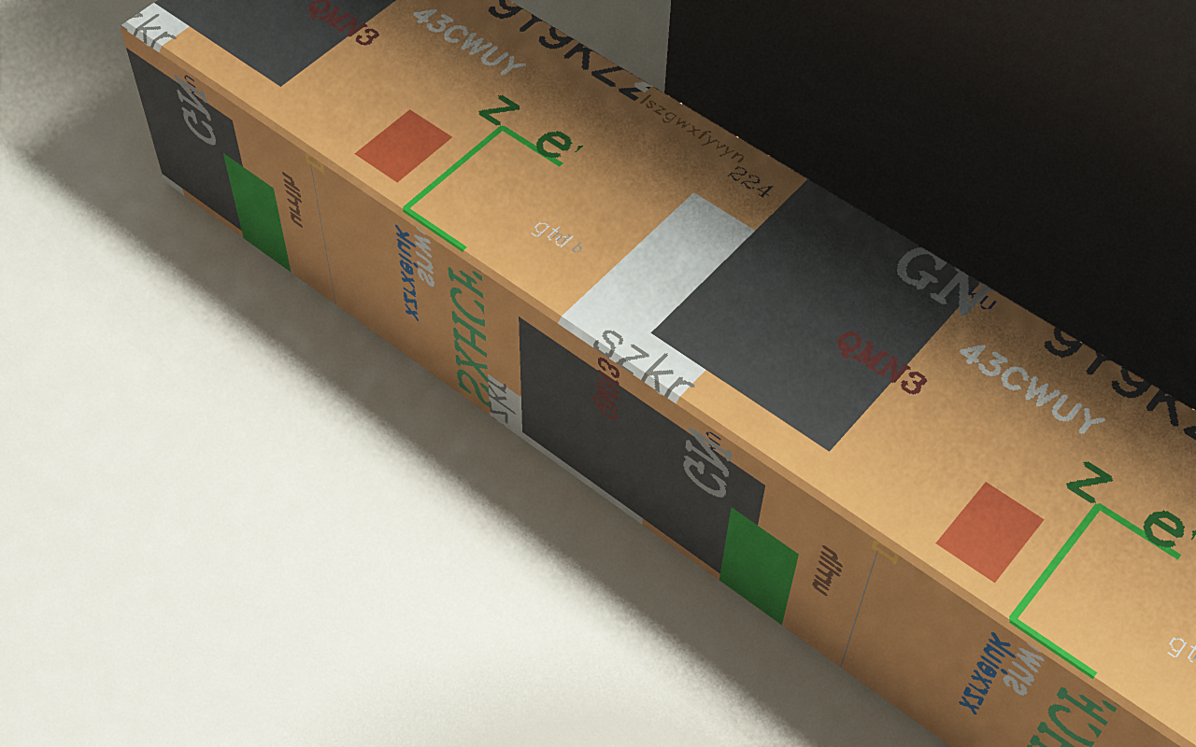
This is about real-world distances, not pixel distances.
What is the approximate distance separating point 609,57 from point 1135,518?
0.454 feet

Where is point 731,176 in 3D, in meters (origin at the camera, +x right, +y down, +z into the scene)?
(0.019, -0.028, 0.238)

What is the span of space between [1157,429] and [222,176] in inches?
5.73

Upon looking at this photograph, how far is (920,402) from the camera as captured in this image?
216mm

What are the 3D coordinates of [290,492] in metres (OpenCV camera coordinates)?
(-0.046, 0.018, 0.249)

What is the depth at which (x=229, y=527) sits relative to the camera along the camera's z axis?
24.5 cm

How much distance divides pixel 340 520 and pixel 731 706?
0.063 metres

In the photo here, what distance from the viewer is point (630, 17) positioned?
0.309 meters

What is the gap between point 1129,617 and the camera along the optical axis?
0.199 meters

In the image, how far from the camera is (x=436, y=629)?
0.236m

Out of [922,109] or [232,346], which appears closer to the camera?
[922,109]

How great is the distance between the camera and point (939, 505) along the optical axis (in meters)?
0.207

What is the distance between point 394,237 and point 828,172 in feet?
0.235

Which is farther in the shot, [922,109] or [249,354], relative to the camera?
[249,354]

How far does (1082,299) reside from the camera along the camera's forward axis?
24.9 cm

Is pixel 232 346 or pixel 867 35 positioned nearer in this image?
pixel 867 35

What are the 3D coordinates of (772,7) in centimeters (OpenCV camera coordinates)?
(2.6, -5.4, 24.8)

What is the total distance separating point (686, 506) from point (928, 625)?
3.9 centimetres

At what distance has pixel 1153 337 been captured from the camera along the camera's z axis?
0.245 metres

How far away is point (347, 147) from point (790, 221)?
6.4cm

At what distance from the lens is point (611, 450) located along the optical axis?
0.237 metres
